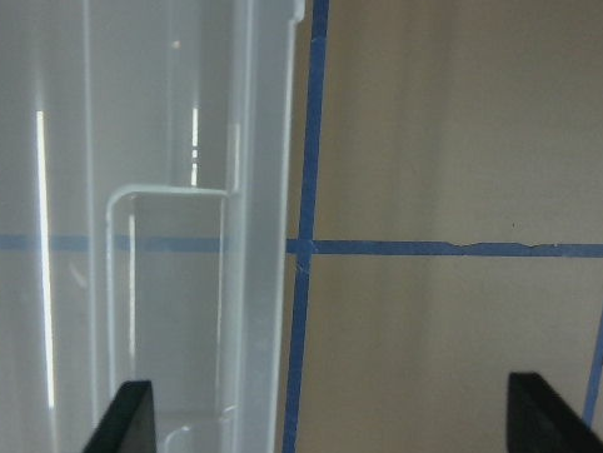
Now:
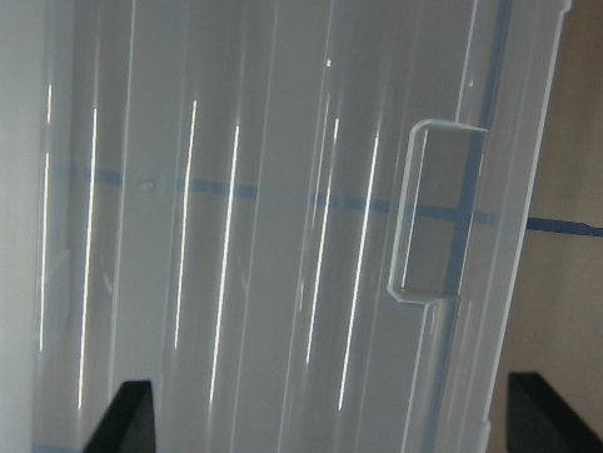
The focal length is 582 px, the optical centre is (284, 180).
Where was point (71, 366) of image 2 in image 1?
out of view
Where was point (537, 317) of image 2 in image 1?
[403, 351]
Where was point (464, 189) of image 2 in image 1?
[305, 216]
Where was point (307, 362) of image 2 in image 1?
hidden
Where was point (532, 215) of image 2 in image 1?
[386, 239]
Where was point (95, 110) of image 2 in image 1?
out of view
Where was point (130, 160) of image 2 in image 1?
out of view
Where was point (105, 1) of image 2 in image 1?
out of view
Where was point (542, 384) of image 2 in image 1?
on the gripper
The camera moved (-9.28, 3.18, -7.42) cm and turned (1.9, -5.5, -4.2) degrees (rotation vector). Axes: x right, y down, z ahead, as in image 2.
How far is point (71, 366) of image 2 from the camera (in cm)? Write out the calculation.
Match in image 1: out of view, so can't triangulate
Depth ≈ 47.1 cm
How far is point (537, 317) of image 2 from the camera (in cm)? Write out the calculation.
Match in image 1: (403, 351)
Lens distortion: small
Without the rotation = (403, 351) rotated by (-1.9, 5.5, 4.2) degrees = (450, 387)
Shift in x = 450 - 537 = -87 px
Pixels from centre = 450 - 284 = 166 px
Depth = (focal length × move right - pixels from centre × move ahead) / shift = (582 × (-9.28) - 166 × (-7.42)) / (-87) = (-5400.96 - (-1231.72)) / (-87) = -4169.24 / (-87) = 47.9 cm
